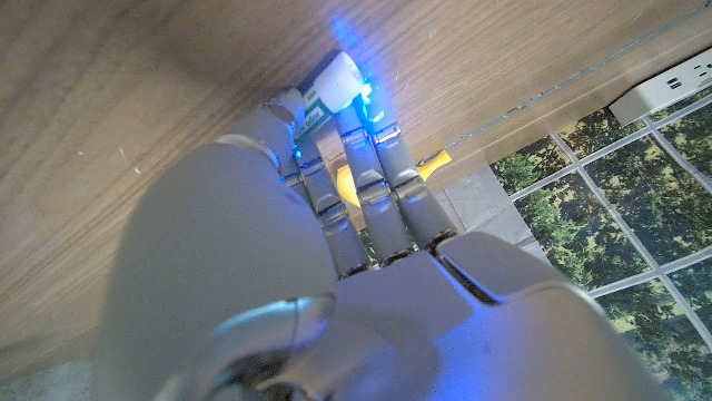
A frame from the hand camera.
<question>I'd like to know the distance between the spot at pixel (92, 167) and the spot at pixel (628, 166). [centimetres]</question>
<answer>About 72.8 cm, straight-line.</answer>
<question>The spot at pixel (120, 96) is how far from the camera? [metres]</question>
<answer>The spot at pixel (120, 96) sits about 0.083 m away.</answer>
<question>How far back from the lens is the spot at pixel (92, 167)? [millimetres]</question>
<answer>Maybe 103 mm.</answer>
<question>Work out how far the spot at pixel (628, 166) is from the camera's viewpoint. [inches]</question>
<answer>It's about 18.4 in away.</answer>
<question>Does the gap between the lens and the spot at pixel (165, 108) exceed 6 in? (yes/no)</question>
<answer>No</answer>
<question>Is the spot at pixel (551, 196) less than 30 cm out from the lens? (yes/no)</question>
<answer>No</answer>
